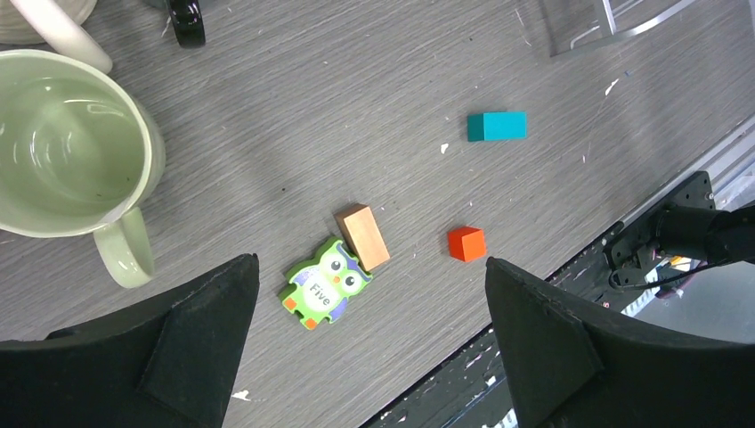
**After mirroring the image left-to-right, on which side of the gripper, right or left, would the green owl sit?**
right

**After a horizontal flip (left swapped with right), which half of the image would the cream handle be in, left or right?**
right

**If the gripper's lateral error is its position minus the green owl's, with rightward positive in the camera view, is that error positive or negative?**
positive

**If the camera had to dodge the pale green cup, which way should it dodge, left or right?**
right

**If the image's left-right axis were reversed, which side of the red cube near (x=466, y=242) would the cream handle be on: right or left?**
right

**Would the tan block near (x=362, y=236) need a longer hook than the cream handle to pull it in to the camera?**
yes

